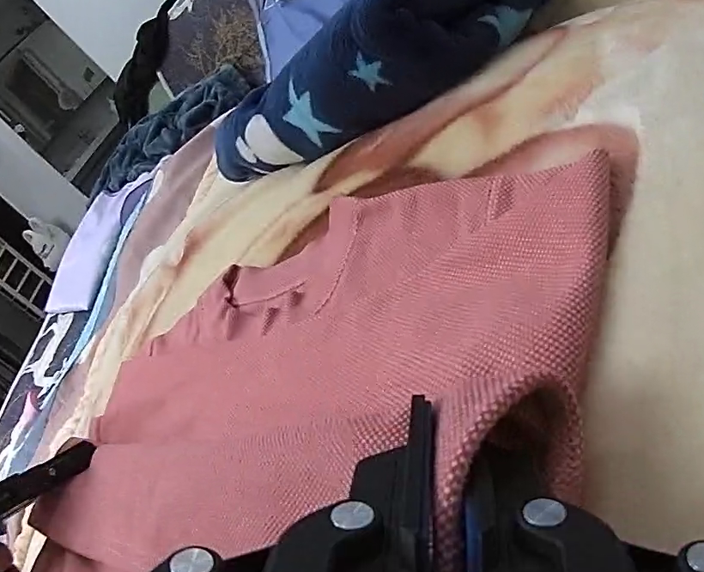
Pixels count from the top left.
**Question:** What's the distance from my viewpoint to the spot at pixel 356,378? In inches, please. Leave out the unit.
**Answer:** 7.9

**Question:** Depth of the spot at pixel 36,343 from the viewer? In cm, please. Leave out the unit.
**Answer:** 105.8

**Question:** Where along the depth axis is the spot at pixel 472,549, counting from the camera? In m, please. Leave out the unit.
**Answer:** 0.075

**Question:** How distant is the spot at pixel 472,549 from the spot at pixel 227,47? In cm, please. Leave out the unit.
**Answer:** 140.7

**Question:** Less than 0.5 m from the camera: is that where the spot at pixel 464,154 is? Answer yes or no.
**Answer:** yes

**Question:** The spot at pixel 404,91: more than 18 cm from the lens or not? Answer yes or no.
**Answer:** yes

